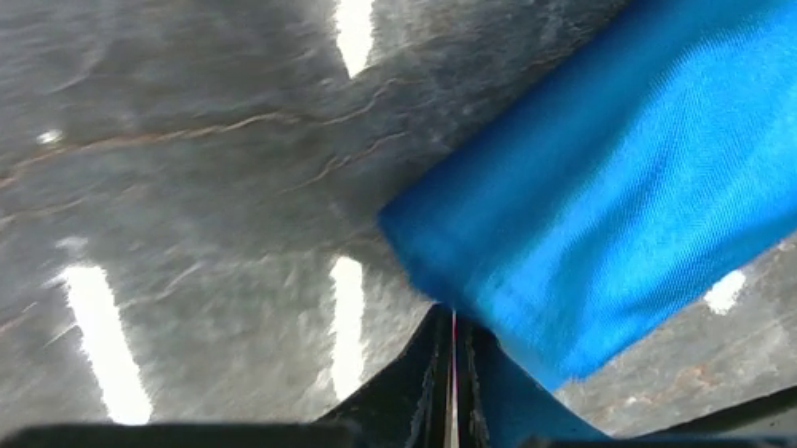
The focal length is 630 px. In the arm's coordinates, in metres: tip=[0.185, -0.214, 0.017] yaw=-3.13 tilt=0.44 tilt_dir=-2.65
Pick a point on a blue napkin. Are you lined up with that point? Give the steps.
Blue napkin: at (789, 58)
Spot straight below the gripper: (437, 290)
Offset right in the image ≈ 0.065 m
Offset up in the image ≈ 0.060 m
Image right, in the arm's axes = (cos(yaw), sin(yaw)) = (cos(-3.13), sin(-3.13)) = (-1.000, -0.012)
Image up, in the arm's axes = (-sin(yaw), cos(yaw)) = (0.012, -1.000)
Move = offset right × image right + offset up × image up = 0.065 × (-1.000, -0.012) + 0.060 × (0.012, -1.000) = (-0.064, -0.061) m
Target = tip + move = (0.185, -0.214) + (-0.064, -0.061) = (0.121, -0.275) m
Length of the move = √((-0.064)² + (-0.061)²) = 0.088 m
Lined up (within 0.02 m)? 0.088 ≥ 0.02, so no
